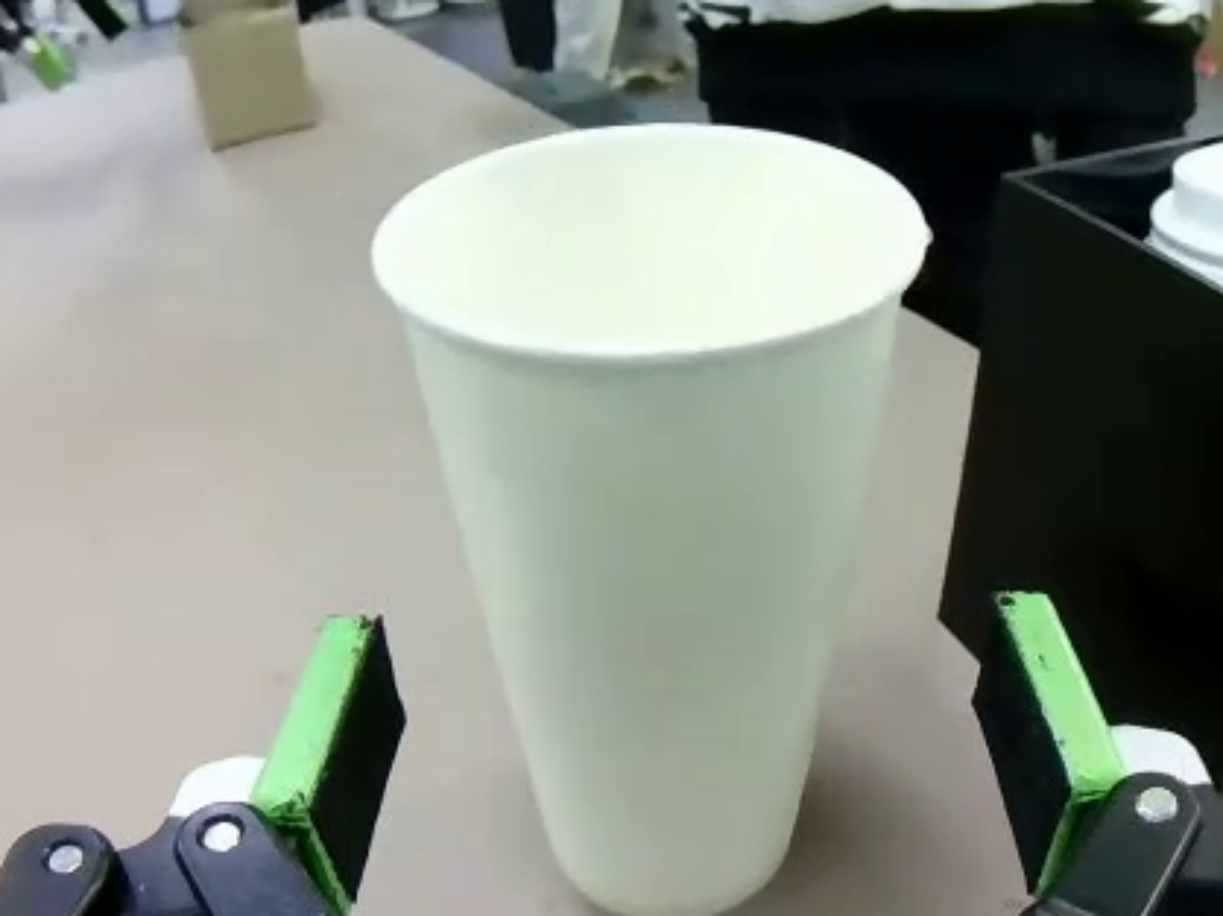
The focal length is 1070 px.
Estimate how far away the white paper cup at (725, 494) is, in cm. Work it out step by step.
Physical size ≈ 13.5 cm
Opposite edges: (613, 128), (807, 761)
Apparent size = √((807 - 613)² + (761 - 128)²) = 662 px
Distance = focal length · physical size / apparent size = 1070 · 13.5 / 662 = 21.8 cm
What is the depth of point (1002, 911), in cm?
22.0
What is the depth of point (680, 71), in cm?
400.3
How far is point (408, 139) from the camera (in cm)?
71.9
